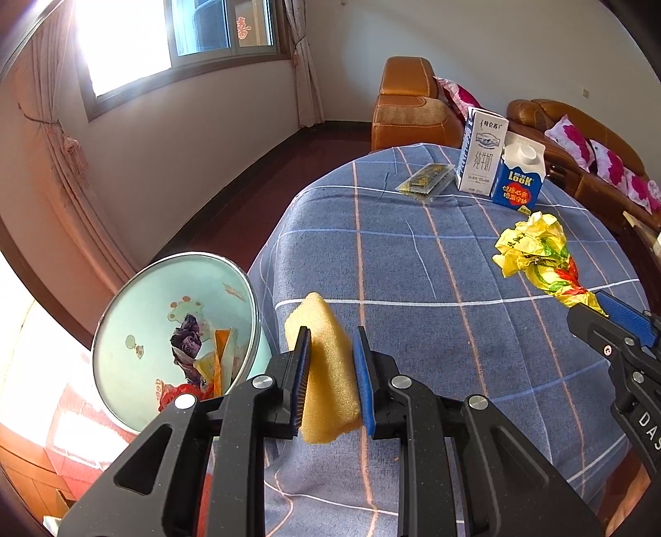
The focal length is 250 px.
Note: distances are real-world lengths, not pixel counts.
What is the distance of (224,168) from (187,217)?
426 mm

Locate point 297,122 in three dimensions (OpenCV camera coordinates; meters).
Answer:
(-0.324, -1.439, 2.145)

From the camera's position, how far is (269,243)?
0.375m

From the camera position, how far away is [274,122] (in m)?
1.803

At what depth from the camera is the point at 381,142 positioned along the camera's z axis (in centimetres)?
101.8

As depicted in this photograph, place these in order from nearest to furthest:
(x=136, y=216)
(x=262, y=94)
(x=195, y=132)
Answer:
(x=136, y=216)
(x=195, y=132)
(x=262, y=94)

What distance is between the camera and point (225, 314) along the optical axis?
34.3 centimetres

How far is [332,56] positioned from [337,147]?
98.8 centimetres

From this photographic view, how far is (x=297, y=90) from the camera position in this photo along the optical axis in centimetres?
193.1

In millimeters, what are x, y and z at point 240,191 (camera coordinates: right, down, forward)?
(-621, -553, 1620)

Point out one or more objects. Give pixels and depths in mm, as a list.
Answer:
- wrapper [537,256]: 121 mm
- yellow sponge [326,368]: 114 mm
- pale green trash bin [136,314]: 268 mm

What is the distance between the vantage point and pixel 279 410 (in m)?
0.071

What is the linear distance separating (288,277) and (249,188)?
1.657 metres

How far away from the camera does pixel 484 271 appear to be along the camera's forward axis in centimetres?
23.1

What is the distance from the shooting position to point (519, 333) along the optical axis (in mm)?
178

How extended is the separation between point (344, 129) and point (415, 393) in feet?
9.101

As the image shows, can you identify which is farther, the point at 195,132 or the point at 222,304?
the point at 195,132

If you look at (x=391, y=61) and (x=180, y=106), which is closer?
(x=180, y=106)
